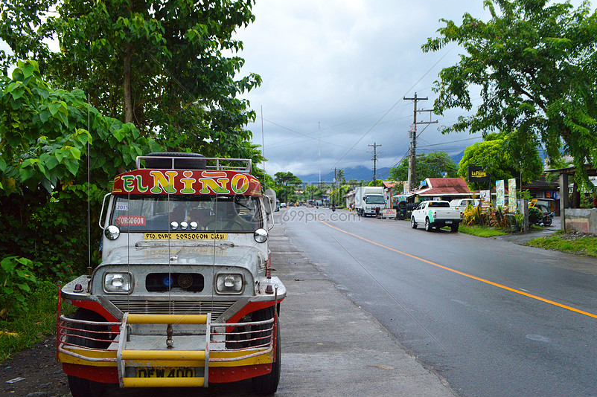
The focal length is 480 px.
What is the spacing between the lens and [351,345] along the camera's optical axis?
236 inches

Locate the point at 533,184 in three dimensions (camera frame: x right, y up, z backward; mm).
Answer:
(25586, 1576, -52462)

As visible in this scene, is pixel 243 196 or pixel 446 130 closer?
pixel 243 196

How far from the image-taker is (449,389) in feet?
14.7

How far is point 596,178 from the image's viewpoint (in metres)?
34.6

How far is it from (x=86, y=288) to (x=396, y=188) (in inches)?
2497

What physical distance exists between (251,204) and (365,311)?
326cm

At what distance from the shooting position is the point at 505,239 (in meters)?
21.9

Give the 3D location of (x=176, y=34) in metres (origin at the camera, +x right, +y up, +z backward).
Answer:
(-2.70, 3.64, -10.68)

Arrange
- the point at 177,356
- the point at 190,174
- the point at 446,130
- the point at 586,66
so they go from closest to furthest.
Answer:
1. the point at 177,356
2. the point at 190,174
3. the point at 586,66
4. the point at 446,130

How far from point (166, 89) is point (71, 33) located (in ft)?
8.83

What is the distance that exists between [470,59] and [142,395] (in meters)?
17.0

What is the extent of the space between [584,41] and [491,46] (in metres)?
2.89

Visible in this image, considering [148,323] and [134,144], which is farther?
[134,144]

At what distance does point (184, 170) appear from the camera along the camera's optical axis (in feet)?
18.1

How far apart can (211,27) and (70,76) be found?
5.08m

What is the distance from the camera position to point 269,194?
21.5ft

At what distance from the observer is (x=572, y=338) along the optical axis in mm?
6109

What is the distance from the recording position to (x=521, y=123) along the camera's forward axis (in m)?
17.6

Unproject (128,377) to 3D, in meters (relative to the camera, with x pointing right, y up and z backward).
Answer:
(-1.26, -1.33, -3.56)

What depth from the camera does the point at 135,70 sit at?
11369mm

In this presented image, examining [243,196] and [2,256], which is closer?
[243,196]

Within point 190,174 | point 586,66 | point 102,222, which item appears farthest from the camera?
point 586,66
